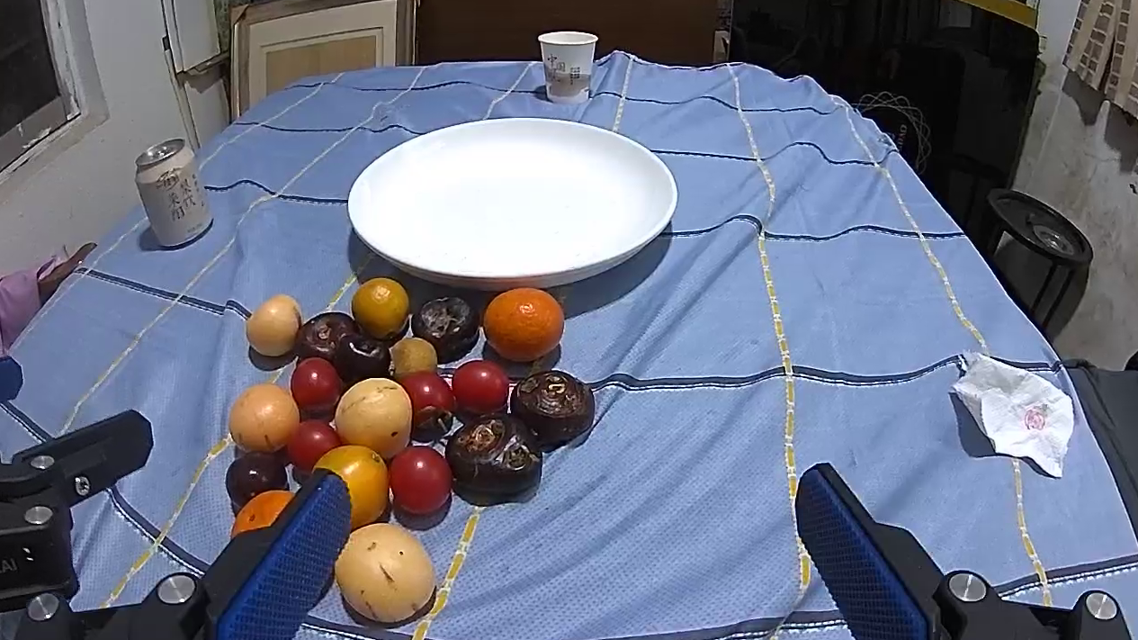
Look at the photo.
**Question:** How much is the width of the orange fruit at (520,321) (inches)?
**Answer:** 1.8 inches

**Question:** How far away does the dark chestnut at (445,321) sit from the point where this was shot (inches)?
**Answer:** 12.7 inches

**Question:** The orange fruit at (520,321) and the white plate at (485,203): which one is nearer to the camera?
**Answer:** the orange fruit

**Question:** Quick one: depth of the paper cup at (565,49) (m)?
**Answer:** 0.617 meters

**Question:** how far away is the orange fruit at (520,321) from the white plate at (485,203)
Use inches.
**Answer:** 7.2 inches

